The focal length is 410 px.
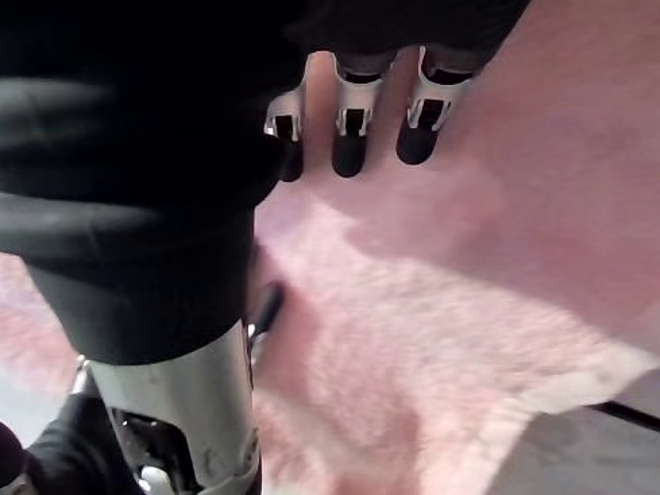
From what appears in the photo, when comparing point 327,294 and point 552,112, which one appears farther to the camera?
point 327,294

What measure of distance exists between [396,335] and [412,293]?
0.025 metres

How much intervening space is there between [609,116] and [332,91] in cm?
8.8

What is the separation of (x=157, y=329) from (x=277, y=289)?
14.4 centimetres

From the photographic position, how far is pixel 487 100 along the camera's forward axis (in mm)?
145

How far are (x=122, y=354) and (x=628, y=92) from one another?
6.18 inches

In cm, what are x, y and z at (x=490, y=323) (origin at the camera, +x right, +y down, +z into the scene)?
(7.5, 3.6, 20.0)

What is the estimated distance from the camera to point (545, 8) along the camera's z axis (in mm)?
126

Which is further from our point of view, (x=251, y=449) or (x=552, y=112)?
(x=552, y=112)

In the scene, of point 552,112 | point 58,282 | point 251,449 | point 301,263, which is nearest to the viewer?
point 58,282

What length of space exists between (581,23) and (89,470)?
9.18 inches

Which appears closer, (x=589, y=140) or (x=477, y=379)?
(x=589, y=140)

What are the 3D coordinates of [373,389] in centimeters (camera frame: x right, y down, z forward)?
(2.3, 7.6, 22.2)

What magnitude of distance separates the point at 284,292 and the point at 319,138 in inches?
3.20

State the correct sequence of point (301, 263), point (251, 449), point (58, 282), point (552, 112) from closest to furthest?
point (58, 282) → point (251, 449) → point (552, 112) → point (301, 263)

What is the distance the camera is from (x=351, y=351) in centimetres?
21.4

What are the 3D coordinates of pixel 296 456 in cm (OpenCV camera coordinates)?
(-2.0, 12.2, 23.5)

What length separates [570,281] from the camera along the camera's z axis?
0.601ft

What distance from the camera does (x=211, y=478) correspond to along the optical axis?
3.23 inches

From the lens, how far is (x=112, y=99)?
40 mm

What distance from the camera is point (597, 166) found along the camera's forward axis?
150 millimetres

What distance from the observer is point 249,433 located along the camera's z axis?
0.085 meters

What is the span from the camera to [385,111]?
0.491 ft
